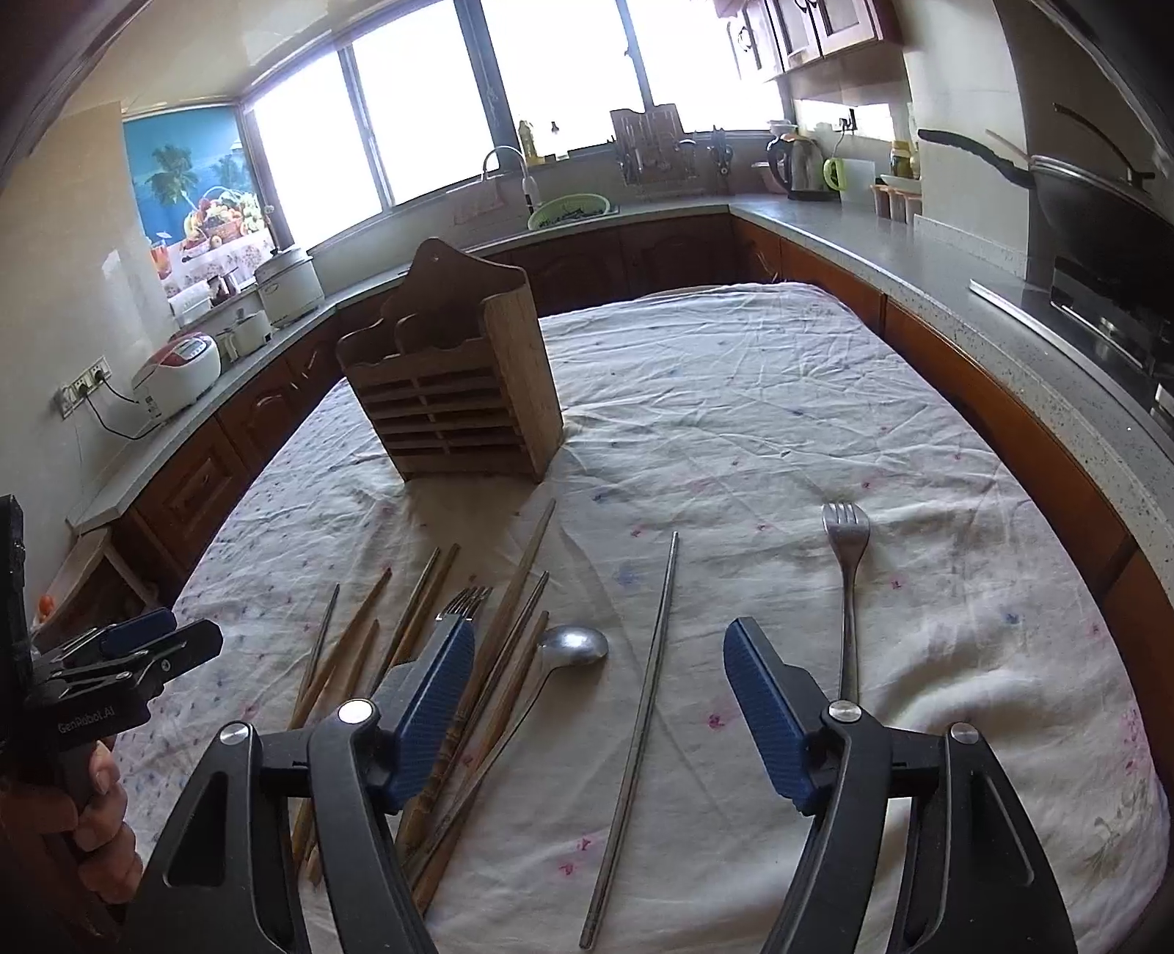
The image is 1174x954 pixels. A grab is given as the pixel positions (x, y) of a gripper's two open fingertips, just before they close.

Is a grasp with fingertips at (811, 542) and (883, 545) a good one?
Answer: Yes

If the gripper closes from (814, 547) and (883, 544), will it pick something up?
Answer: Yes

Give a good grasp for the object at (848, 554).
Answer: [[808, 542], [886, 547]]

